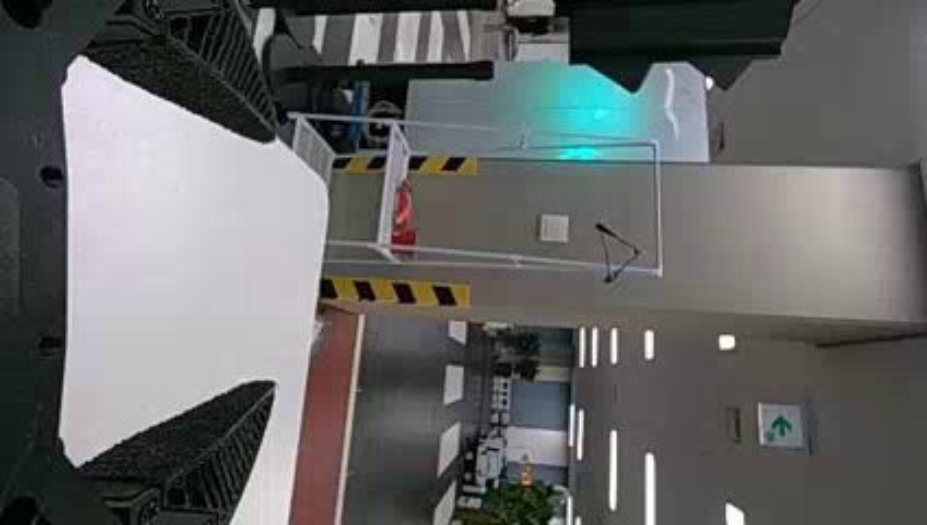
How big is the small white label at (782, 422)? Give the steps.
Real size ~ 22.9 cm
Endpoints: (782, 405), (782, 447)
Size in pixels = 447 - 405 = 42 px
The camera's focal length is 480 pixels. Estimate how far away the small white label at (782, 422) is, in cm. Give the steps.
Distance = focal length * real size / size in pixels = 480 * 22.9 / 42 = 261.7 cm
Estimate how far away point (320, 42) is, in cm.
230.5
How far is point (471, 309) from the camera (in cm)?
228.6
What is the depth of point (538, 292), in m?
2.105
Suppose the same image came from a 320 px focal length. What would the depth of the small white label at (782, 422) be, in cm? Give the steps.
Distance = focal length * real size / size in pixels = 320 * 22.9 / 42 = 174.5 cm
